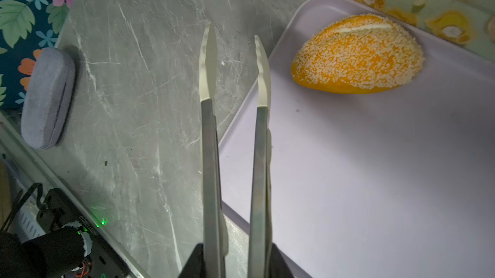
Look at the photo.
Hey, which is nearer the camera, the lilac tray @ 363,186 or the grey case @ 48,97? The lilac tray.
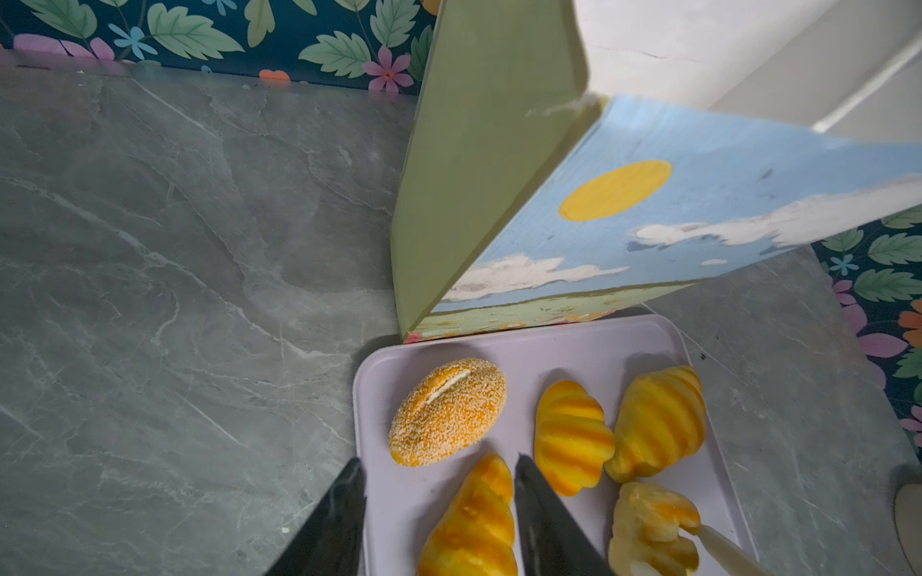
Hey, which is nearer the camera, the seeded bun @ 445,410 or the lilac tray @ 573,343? The seeded bun.
